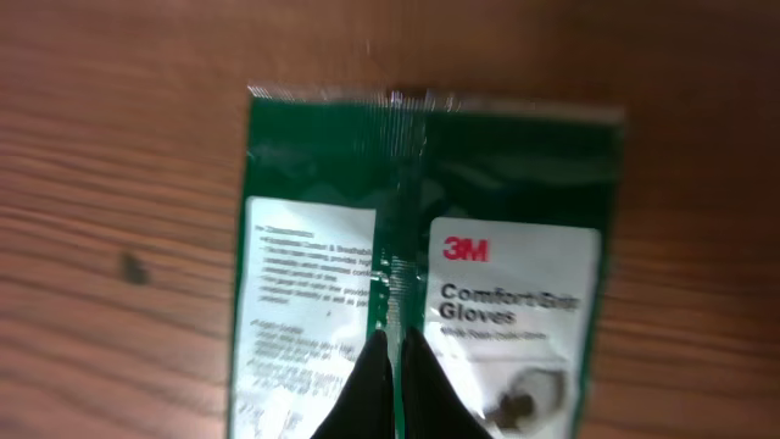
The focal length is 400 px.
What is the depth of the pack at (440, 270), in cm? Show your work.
True span ≈ 13.9 cm
Edges: (237, 261), (603, 279)
Apparent span = √((603 − 237)² + (279 − 261)²) = 366 px
Distance from the camera = focal length × true span / apparent span = 400 × 13.9 / 366 = 15.2 cm
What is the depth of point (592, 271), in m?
0.143
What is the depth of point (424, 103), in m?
0.150
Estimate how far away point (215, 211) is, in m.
0.158
